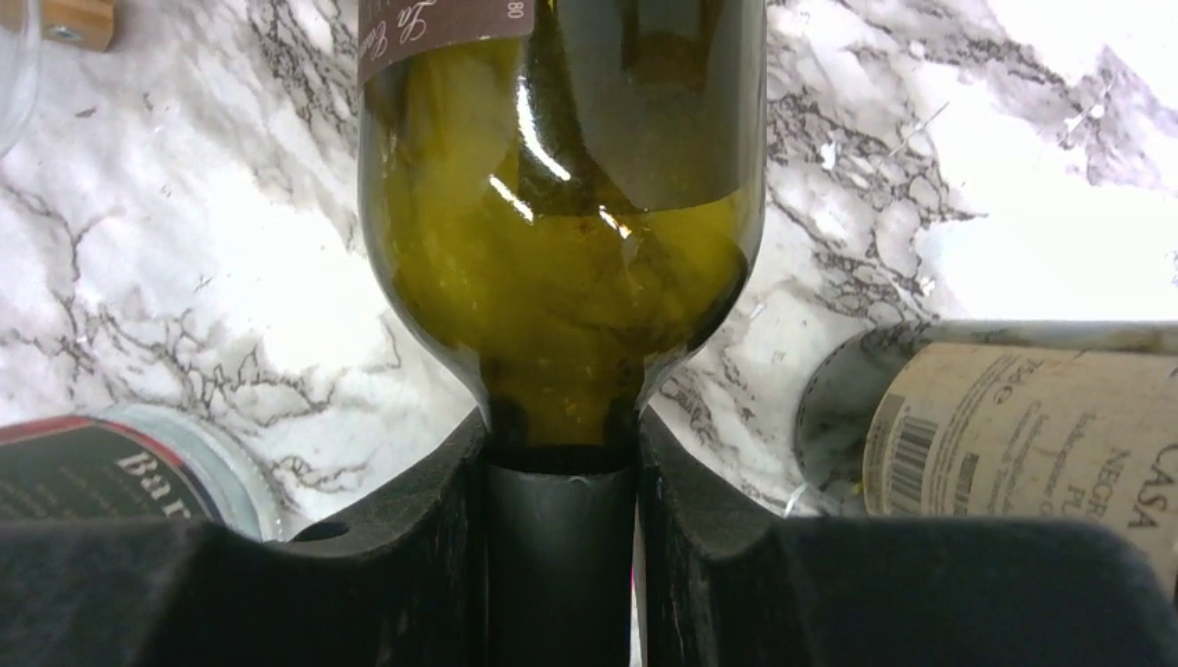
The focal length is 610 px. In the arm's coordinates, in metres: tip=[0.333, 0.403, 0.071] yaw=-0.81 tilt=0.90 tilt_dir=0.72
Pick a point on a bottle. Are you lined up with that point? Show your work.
Bottle: at (120, 462)
Where the gripper would land if lowered vertically: (571, 413)
Offset right in the picture ≈ -0.111 m
Offset up in the picture ≈ -0.012 m
Picture right, in the arm's axes = (cos(yaw), sin(yaw)) = (cos(-0.81), sin(-0.81)) = (0.689, -0.724)
Picture up, in the arm's axes = (-sin(yaw), cos(yaw)) = (0.724, 0.689)
Move = offset right × picture right + offset up × picture up = -0.111 × (0.689, -0.724) + (-0.012) × (0.724, 0.689) = (-0.085, 0.072) m
Goal = tip + move = (0.333, 0.403) + (-0.085, 0.072) = (0.248, 0.475) m
Length of the move = √((-0.085)² + 0.072²) = 0.111 m
Lined up (within 0.02 m)? 0.111 ≥ 0.02, so no
